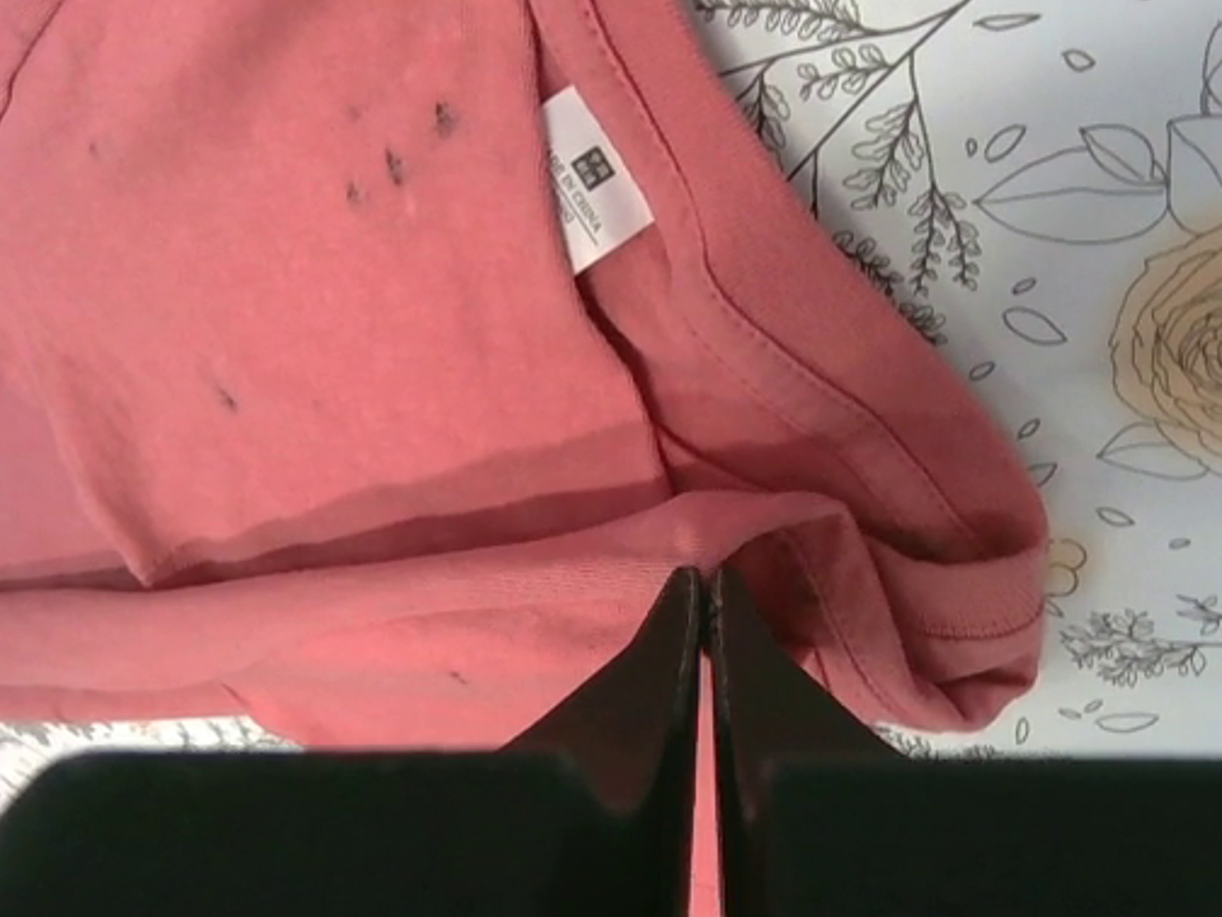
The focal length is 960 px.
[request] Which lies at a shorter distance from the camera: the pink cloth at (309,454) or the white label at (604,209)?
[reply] The white label.
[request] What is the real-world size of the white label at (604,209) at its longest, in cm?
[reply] ~2.6 centimetres.
